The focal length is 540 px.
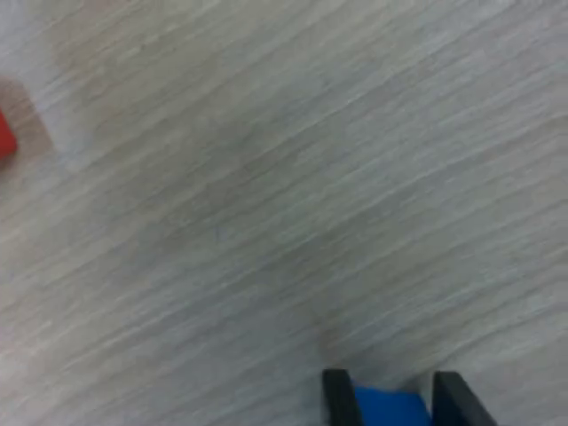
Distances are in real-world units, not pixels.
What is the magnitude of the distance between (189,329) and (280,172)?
59 millimetres

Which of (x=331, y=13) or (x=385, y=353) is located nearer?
(x=331, y=13)

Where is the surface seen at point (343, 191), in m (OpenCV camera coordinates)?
(0.018, -0.007, 0.162)

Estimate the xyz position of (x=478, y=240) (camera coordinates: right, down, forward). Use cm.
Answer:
(5.8, 0.8, 16.2)

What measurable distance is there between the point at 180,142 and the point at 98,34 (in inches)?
1.48

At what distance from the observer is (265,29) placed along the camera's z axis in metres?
0.153

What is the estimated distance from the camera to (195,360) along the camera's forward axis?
0.580 feet

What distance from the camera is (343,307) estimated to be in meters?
0.170

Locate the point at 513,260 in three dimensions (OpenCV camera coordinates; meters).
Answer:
(0.069, 0.014, 0.163)

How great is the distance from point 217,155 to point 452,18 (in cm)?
7.6

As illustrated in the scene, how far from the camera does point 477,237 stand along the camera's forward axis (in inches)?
6.38

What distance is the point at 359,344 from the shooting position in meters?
0.172

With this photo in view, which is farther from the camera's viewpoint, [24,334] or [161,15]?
[24,334]

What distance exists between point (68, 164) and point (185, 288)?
0.052 m

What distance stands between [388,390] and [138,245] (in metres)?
0.092

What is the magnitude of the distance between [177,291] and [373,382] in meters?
0.069

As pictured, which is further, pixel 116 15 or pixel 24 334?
pixel 24 334

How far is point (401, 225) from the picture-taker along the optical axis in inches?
6.41

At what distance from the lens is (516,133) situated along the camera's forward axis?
155 mm

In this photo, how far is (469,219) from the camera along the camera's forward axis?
0.161m

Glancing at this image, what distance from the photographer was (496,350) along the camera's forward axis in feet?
0.556
